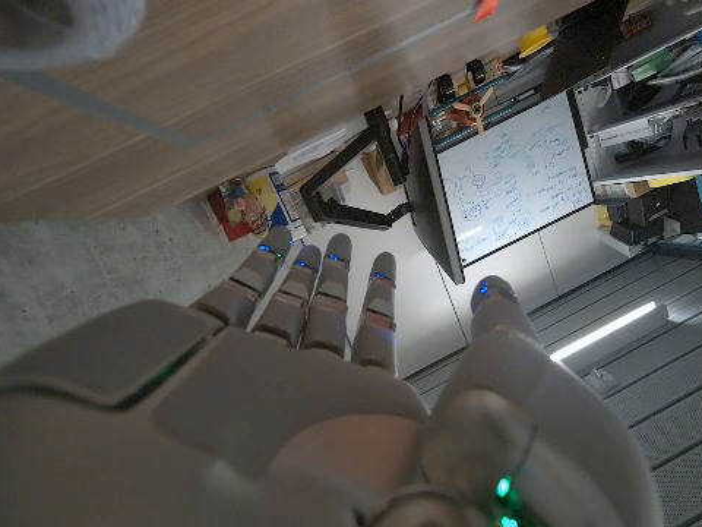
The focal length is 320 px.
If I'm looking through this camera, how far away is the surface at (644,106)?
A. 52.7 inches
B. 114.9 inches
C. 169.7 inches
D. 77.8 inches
D

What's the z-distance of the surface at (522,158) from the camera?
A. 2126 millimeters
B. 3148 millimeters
A

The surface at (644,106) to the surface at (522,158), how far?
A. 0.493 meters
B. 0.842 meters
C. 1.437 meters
B

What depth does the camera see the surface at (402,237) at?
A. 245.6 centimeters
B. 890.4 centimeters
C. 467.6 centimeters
A

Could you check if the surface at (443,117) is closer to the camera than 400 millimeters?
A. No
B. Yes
A

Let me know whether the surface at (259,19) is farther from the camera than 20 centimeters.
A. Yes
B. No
A

